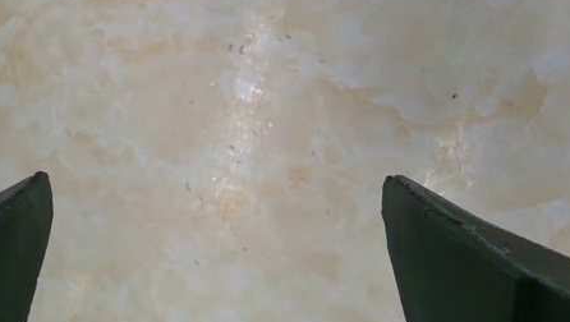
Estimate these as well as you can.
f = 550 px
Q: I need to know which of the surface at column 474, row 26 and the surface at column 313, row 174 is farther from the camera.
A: The surface at column 313, row 174.
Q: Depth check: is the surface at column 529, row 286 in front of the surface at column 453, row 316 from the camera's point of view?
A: Yes.
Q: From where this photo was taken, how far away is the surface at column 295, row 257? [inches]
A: 11.9 inches.
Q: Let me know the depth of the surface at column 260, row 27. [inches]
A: 11.2 inches.
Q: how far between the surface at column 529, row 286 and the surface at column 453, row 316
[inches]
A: 1.1 inches.
